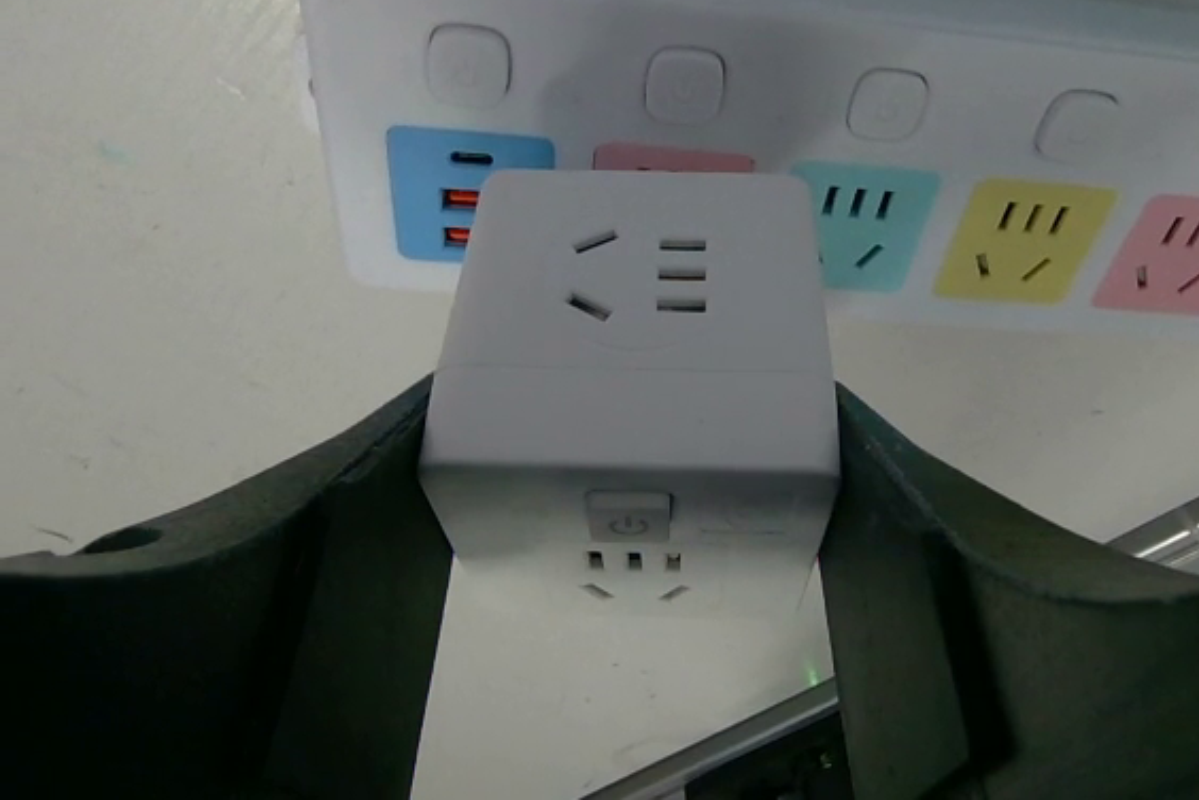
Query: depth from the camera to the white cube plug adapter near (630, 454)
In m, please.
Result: Looking through the camera, the white cube plug adapter near (630, 454) is about 0.112 meters away.
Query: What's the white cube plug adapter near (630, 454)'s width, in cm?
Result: The white cube plug adapter near (630, 454) is approximately 5.7 centimeters in width.
